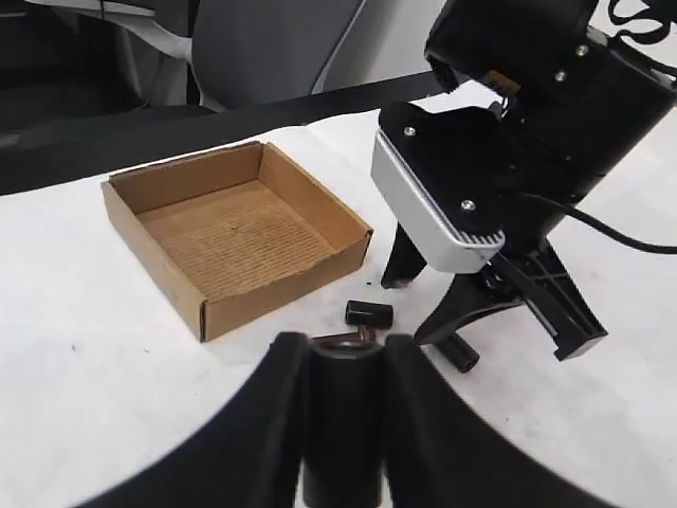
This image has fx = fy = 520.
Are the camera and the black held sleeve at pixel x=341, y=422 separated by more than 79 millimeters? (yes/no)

Yes

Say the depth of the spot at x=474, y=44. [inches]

Approximately 8.0 inches.

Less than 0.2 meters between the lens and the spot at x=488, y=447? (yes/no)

Yes

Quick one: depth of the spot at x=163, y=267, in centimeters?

35.4 centimeters.

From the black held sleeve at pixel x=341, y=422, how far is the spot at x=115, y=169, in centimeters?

Around 44.7 centimeters, point to point.

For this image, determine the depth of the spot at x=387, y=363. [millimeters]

Estimated at 104 millimeters.

